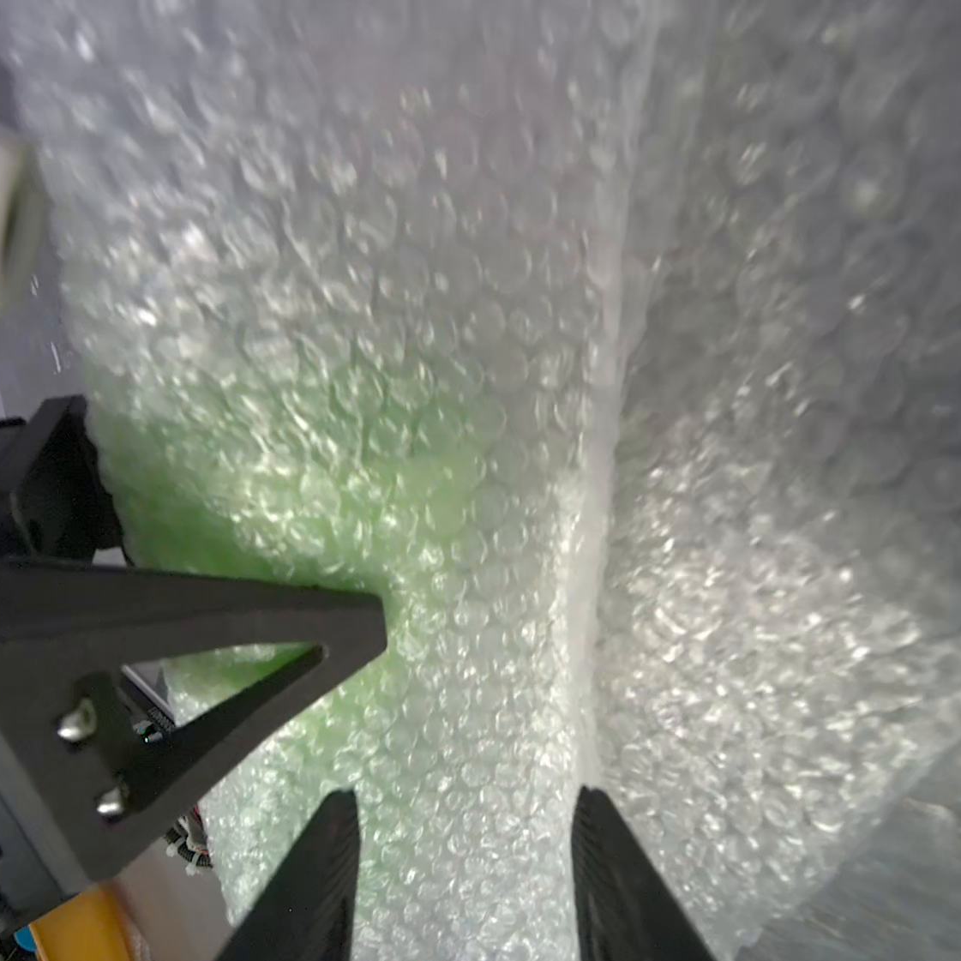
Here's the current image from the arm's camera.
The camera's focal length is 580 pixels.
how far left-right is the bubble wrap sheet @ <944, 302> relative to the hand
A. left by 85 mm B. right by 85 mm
B
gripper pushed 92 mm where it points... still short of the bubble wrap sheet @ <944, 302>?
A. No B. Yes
A
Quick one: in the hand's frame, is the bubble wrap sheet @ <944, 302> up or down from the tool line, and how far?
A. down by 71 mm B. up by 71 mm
B
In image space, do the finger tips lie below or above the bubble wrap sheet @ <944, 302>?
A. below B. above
A
